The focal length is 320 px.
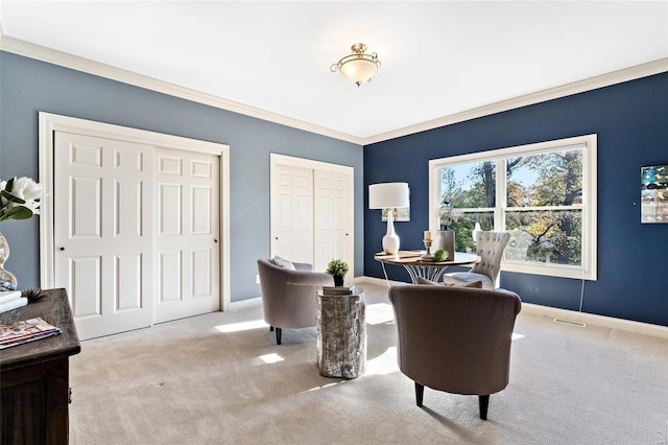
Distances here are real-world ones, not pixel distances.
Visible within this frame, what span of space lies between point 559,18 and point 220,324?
4.06 meters

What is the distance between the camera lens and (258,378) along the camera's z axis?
2281 mm

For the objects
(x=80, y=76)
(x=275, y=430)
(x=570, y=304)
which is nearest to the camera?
(x=275, y=430)

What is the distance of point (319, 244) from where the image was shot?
16.9 ft

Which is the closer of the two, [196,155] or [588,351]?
[588,351]

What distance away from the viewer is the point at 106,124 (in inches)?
122

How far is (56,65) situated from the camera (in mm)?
2857

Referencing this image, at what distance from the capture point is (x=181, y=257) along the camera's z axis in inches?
145

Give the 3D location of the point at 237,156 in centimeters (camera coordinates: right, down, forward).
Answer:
(-124, -85, 409)

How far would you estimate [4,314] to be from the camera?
1191mm

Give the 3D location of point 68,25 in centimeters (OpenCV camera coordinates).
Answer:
(-203, -150, 244)

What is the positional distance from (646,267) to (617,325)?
651 mm

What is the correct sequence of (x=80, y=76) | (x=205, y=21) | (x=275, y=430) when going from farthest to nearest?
(x=80, y=76)
(x=205, y=21)
(x=275, y=430)

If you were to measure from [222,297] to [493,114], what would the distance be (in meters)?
4.20

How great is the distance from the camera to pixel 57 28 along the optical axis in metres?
2.48

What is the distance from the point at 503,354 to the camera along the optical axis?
1.72 m

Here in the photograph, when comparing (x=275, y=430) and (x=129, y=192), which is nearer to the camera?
(x=275, y=430)

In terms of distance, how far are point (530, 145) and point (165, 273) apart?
4.54 metres

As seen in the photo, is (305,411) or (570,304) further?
(570,304)

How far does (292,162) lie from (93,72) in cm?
242

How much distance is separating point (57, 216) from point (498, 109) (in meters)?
4.96

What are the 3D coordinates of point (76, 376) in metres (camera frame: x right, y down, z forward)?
(-1.86, 1.11, 2.30)

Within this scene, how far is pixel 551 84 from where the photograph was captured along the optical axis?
351 centimetres
